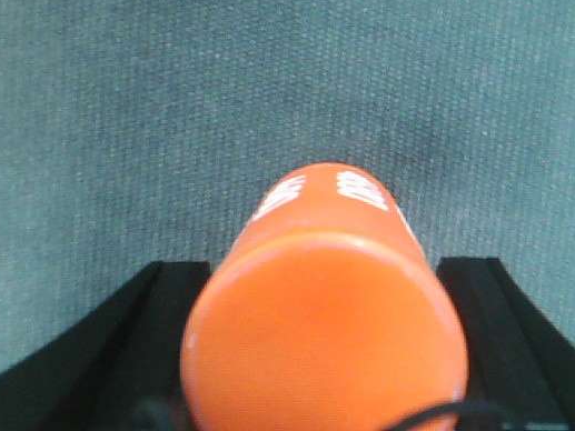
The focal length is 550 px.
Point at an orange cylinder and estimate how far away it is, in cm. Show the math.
Location: (324, 328)
Edges: (199, 297), (447, 297)
Apparent size = 447 - 199 = 248 px
Real size: about 3.6 cm
Distance = focal length * real size / apparent size = 550 * 3.6 / 248 = 8.0 cm
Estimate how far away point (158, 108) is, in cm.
17.0
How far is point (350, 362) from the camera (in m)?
0.08
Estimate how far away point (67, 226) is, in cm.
17.4
